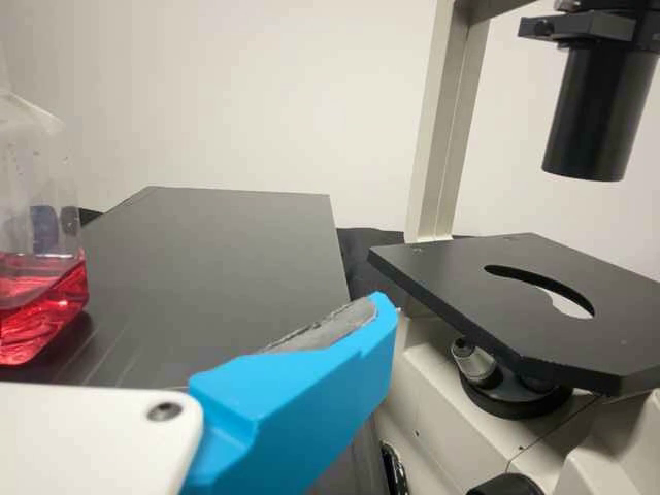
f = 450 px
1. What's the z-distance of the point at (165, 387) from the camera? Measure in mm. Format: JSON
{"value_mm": 232}
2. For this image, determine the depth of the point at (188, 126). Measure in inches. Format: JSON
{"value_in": 33.0}
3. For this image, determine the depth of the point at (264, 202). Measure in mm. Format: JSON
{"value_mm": 603}
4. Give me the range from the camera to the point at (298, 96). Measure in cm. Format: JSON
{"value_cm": 82.2}
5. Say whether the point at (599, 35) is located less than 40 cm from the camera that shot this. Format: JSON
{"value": true}
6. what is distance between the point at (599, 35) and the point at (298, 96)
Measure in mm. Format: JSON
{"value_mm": 646}
